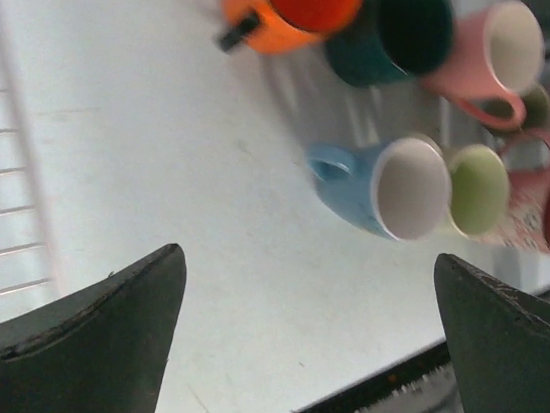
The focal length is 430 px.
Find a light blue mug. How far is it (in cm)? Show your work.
Pixel: (394, 205)
Opposite edges: (319, 195), (451, 185)
Span in pixels = √((451 - 319)² + (195 - 185)²) = 132 px
True span ≈ 11.8 cm
Depth = focal length × true span / span in pixels = 430 × 11.8 / 132 = 38.4 cm
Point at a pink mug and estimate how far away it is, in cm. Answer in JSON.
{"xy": [490, 70], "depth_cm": 37.8}
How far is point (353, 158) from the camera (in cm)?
33.0
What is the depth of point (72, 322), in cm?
8.5
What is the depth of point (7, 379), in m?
0.06
